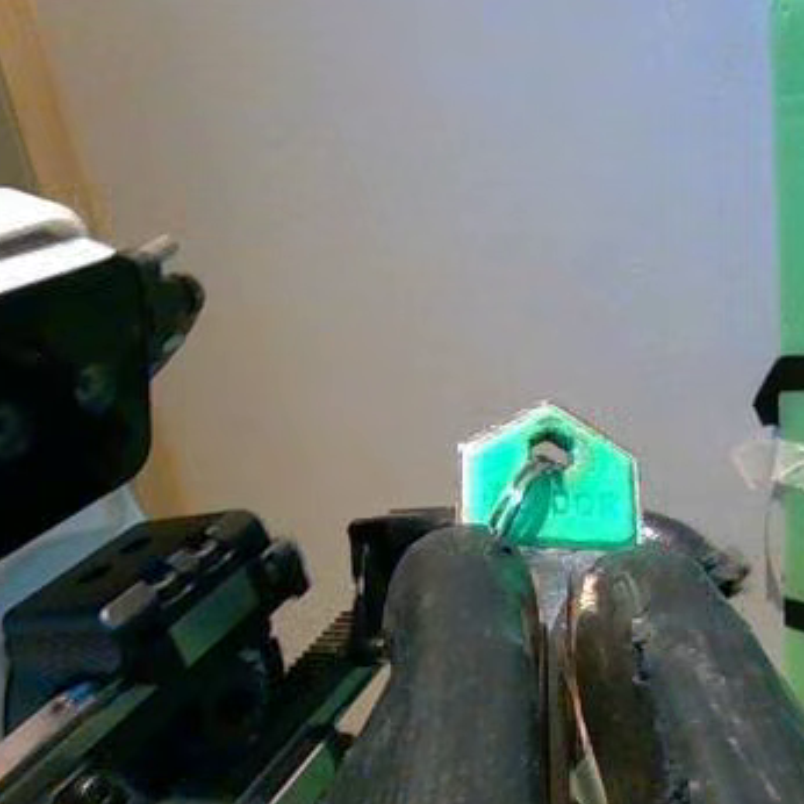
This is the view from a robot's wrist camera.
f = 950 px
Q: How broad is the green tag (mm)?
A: 21 millimetres.
